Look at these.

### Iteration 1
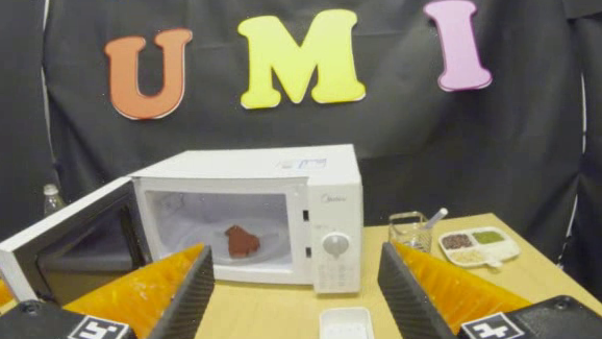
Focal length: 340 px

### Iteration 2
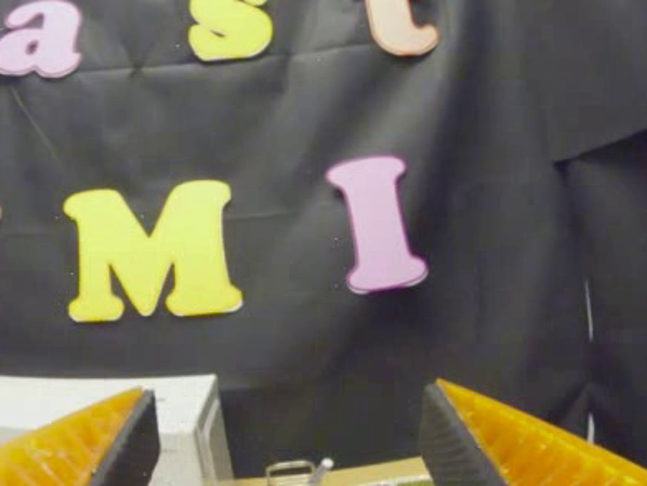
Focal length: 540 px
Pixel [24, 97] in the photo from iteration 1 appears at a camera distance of 81.4cm.
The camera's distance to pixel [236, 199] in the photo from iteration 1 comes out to 86.4cm.
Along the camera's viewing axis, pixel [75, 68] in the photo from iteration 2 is 107.5cm out.
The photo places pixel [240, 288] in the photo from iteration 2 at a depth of 105.9cm.
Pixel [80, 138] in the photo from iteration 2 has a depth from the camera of 106.3cm.
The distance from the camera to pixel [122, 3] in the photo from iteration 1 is 89.9cm.
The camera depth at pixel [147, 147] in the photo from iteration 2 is 108.0cm.
